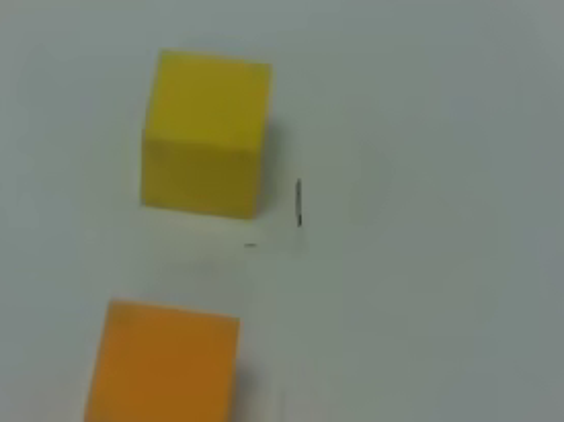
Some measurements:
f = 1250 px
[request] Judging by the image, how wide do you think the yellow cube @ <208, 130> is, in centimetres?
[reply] 4 centimetres
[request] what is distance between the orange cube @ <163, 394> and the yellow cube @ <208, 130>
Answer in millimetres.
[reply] 102 millimetres
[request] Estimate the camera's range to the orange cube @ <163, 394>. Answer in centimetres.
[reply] 36 centimetres
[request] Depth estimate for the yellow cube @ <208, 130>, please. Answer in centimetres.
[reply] 42 centimetres
